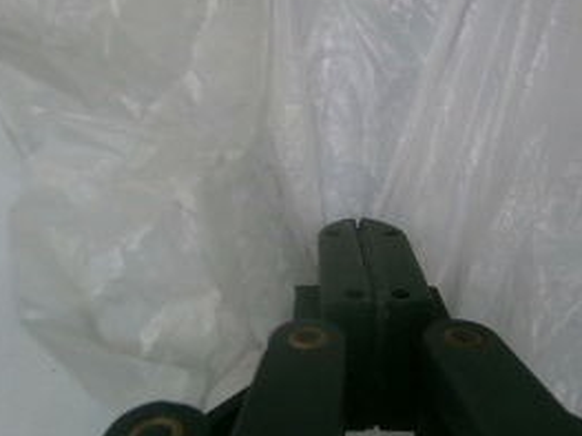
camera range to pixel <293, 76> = 135 mm
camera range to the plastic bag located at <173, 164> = 134 mm
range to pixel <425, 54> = 139 mm
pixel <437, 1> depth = 134 mm
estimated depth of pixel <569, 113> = 146 mm
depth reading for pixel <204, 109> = 133 mm
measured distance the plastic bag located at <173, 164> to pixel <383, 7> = 72 mm
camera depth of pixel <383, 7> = 133 mm
